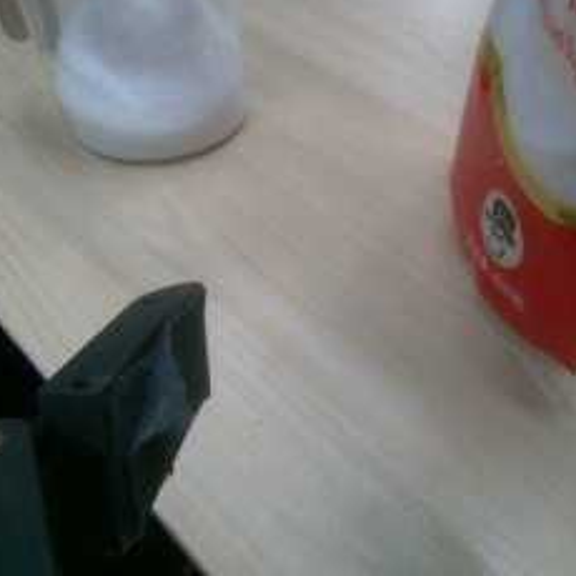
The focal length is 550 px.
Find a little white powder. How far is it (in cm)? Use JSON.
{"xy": [149, 58], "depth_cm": 19.7}
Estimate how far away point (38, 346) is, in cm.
16.6
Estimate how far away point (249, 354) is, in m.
0.168
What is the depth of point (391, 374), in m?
0.166
